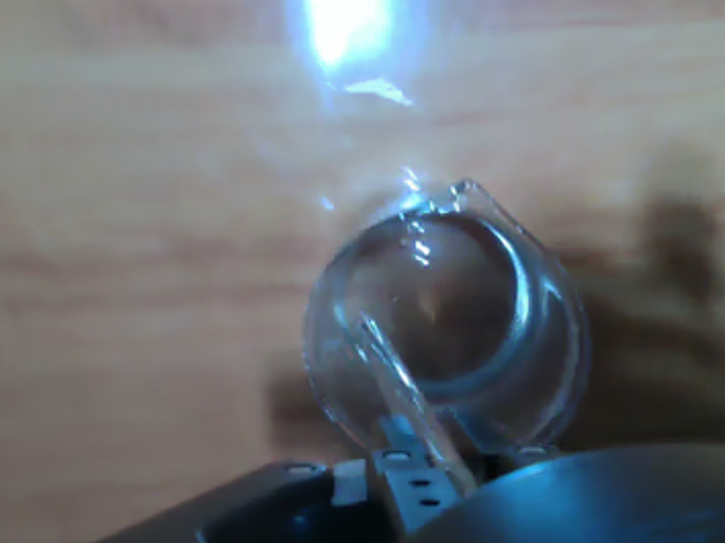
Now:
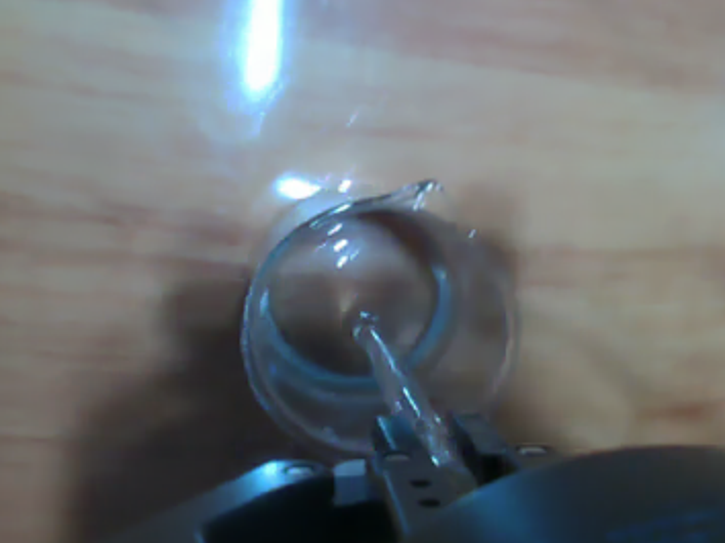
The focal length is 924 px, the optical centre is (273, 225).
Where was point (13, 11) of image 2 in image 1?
[66, 77]
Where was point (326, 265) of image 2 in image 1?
[411, 265]
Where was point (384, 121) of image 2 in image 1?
[443, 111]
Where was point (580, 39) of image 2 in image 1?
out of view
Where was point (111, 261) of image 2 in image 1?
[201, 297]
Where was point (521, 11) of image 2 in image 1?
out of view
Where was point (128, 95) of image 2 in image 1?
[187, 135]
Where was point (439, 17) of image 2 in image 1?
out of view
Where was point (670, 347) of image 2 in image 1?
out of view
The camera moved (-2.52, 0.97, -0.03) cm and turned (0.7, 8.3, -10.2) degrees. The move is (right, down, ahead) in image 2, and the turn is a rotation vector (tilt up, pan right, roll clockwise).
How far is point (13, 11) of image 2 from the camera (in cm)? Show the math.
Same point in image 1: (66, 77)
Lens distortion: small
Corrected for the turn = (66, 77) rotated by (-0.7, -8.3, 10.2) degrees = (-49, 35)
Shift in x = -49 − 13 = -62 px
Pixels from centre = -49 − 273 = -322 px
Depth = (focal length × move right − pixels from centre × move ahead) / shift = (924 × (-2.52) − (-322) × (-0.03)) / (-62) = (-2328.48 − 9.66) / (-62) = -2338.14 / (-62) = 37.7 cm
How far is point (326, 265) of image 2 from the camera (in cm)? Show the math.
Same point in image 1: (411, 265)
Lens distortion: small
Corrected for the turn = (411, 265) rotated by (-0.7, -8.3, 10.2) degrees = (267, 288)
Shift in x = 267 − 326 = -59 px
Pixels from centre = 267 − 273 = -6 px
Depth = (focal length × move right − pixels from centre × move ahead) / shift = (924 × (-2.52) − (-6) × (-0.03)) / (-59) = (-2328.48 − 0.18) / (-59) = -2328.66 / (-59) = 39.5 cm
